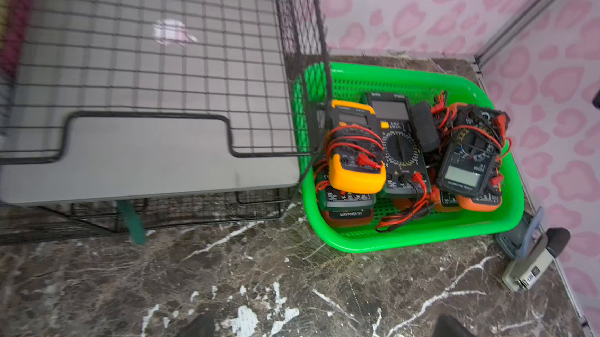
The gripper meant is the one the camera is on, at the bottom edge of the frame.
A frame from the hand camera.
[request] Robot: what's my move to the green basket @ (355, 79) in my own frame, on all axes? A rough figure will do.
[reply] 5 cm right; 8 cm up; 35 cm forward.
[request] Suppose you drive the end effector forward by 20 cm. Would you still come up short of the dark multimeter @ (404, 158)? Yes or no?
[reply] Yes.
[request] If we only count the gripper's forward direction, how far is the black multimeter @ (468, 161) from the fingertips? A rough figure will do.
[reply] Around 26 cm.
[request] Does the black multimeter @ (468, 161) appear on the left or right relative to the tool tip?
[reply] Right.
